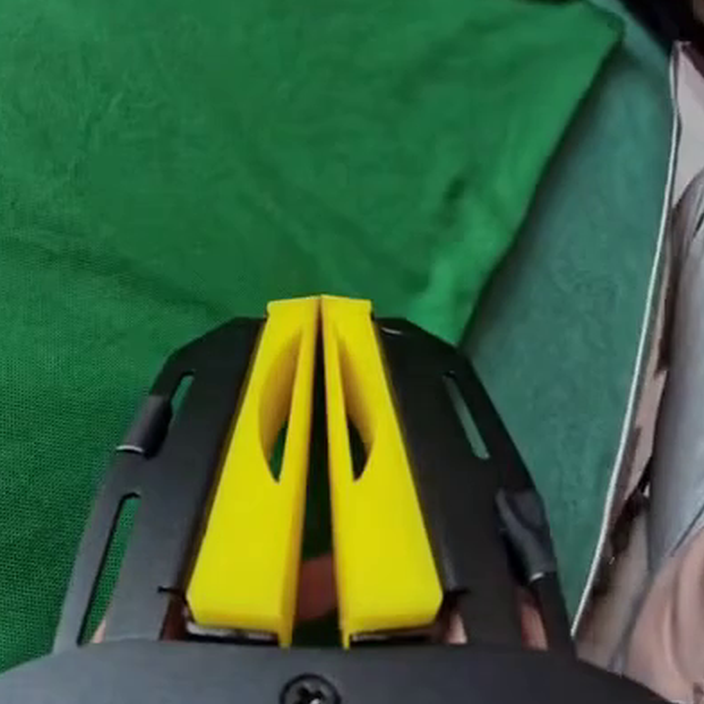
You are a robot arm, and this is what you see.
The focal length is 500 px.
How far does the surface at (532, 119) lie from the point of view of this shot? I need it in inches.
That's 11.5 in.

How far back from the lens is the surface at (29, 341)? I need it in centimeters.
Depth: 13.8 cm.

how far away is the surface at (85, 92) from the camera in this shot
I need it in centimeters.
About 16.5 cm from the camera.

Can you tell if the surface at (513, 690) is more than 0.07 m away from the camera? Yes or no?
No.

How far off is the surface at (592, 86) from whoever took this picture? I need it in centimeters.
The camera is 34.8 cm from the surface at (592, 86).

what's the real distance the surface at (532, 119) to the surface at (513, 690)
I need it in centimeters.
Estimated: 32.2 cm.

